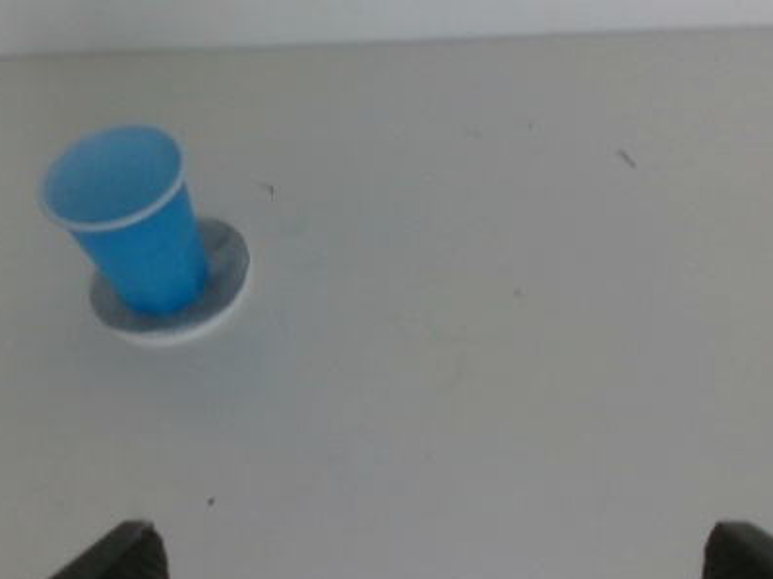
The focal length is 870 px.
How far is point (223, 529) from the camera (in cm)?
39.0
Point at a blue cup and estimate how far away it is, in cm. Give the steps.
Location: (115, 196)
Edge pixels: (78, 142), (204, 284)
Size in the image = sqrt((204 - 78)^2 + (284 - 142)^2) = 190 px
Physical size ≈ 9.3 cm
Distance from the camera = focal length * physical size / size in the image = 870 * 9.3 / 190 = 42.6 cm
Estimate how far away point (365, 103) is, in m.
0.56
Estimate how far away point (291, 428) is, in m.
0.42
